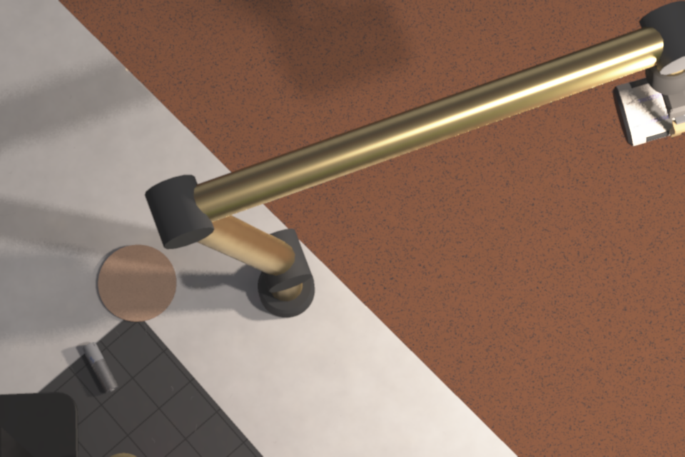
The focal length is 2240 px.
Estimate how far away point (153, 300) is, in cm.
287.3
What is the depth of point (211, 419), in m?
2.84
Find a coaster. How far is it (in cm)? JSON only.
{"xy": [137, 283], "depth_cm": 287.9}
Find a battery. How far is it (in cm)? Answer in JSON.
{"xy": [100, 367], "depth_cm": 283.9}
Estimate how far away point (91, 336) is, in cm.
286.9
